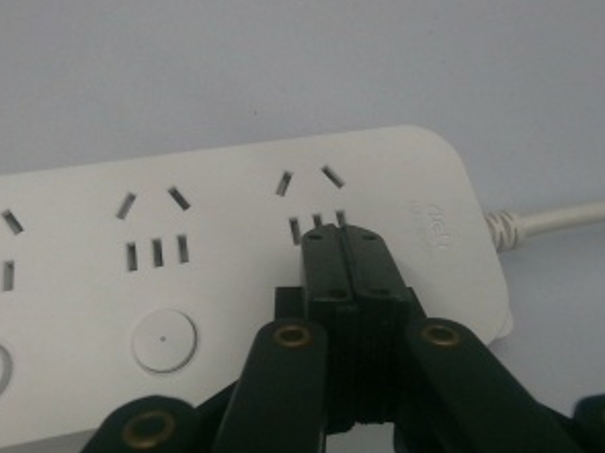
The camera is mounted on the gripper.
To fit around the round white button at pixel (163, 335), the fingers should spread 0.6 in.
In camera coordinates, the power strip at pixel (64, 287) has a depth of 4.2 in.
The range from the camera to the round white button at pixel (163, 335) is 4.1 in.
